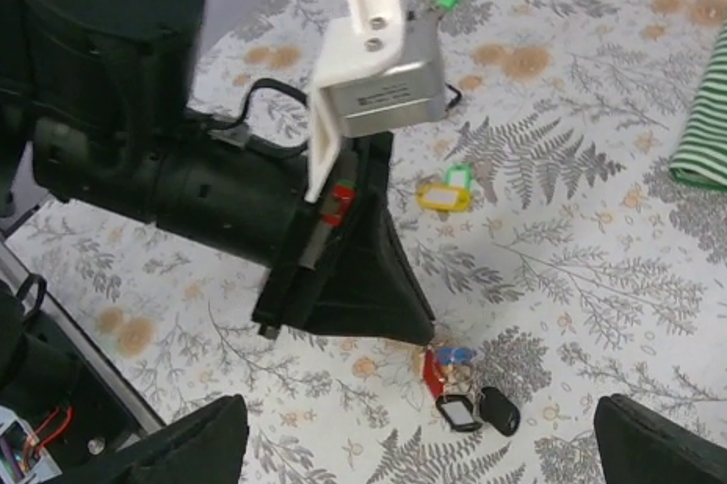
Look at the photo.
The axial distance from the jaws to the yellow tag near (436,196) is 35.0 cm.
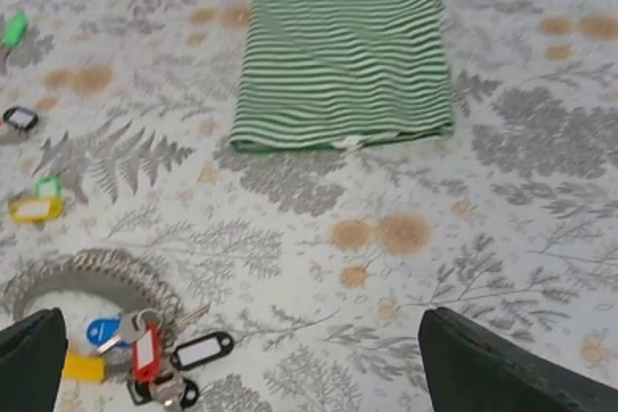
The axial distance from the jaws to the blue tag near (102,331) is 17.6 cm.
